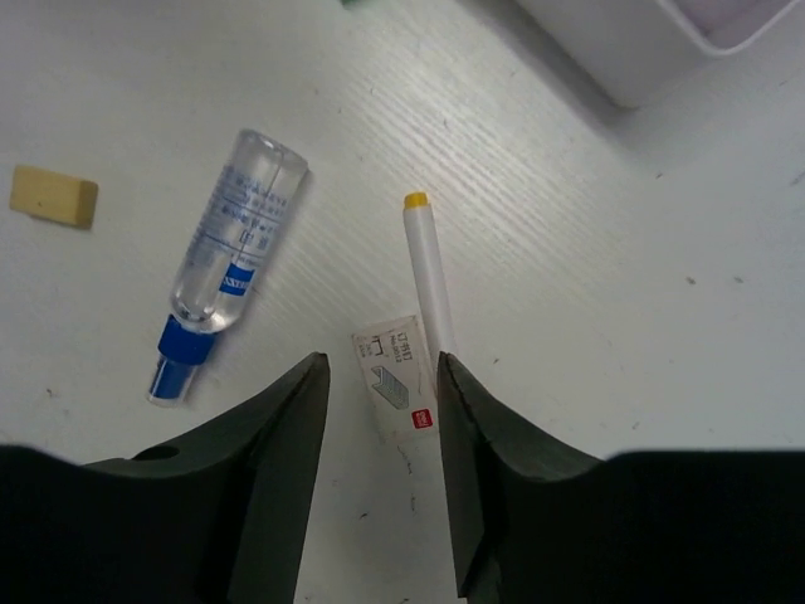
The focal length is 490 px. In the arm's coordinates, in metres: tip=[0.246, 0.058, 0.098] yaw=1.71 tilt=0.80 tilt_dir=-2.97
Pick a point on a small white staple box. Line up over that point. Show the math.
Small white staple box: at (396, 379)
Where the gripper would land: (396, 332)
Offset right in the image ≈ 0.001 m
Offset up in the image ≈ -0.022 m
Image right, in the arm's axes = (cos(yaw), sin(yaw)) = (cos(1.71), sin(1.71)) = (-0.139, 0.990)
Image up, in the arm's axes = (-sin(yaw), cos(yaw)) = (-0.990, -0.139)
Move = offset right × image right + offset up × image up = 0.001 × (-0.139, 0.990) + (-0.022) × (-0.990, -0.139) = (0.022, 0.004) m
Goal = tip + move = (0.246, 0.058) + (0.022, 0.004) = (0.268, 0.062) m
Distance to move = √(0.022² + 0.004²) = 0.022 m
Lined up before moving (within 0.02 m)? 0.022 ≥ 0.02, so no
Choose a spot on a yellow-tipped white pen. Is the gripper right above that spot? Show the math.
Yellow-tipped white pen: at (430, 283)
Where the gripper would land: (396, 332)
Offset right in the image ≈ 0.016 m
Offset up in the image ≈ 0.022 m
Image right, in the arm's axes = (cos(yaw), sin(yaw)) = (cos(1.71), sin(1.71)) = (-0.139, 0.990)
Image up, in the arm's axes = (-sin(yaw), cos(yaw)) = (-0.990, -0.139)
Move = offset right × image right + offset up × image up = 0.016 × (-0.139, 0.990) + 0.022 × (-0.990, -0.139) = (-0.024, 0.013) m
Goal = tip + move = (0.246, 0.058) + (-0.024, 0.013) = (0.222, 0.071) m
Distance to move = √((-0.024)² + 0.013²) = 0.027 m
Lined up (within 0.02 m)? 0.027 ≥ 0.02, so no
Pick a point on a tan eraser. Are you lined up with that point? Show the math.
Tan eraser: at (54, 196)
Where the gripper would land: (396, 332)
Offset right in the image ≈ -0.160 m
Offset up in the image ≈ 0.062 m
Image right, in the arm's axes = (cos(yaw), sin(yaw)) = (cos(1.71), sin(1.71)) = (-0.139, 0.990)
Image up, in the arm's axes = (-sin(yaw), cos(yaw)) = (-0.990, -0.139)
Move = offset right × image right + offset up × image up = -0.160 × (-0.139, 0.990) + 0.062 × (-0.990, -0.139) = (-0.039, -0.167) m
Goal = tip + move = (0.246, 0.058) + (-0.039, -0.167) = (0.207, -0.109) m
Distance to move = √((-0.039)² + (-0.167)²) = 0.171 m
Lined up (within 0.02 m)? 0.171 ≥ 0.02, so no
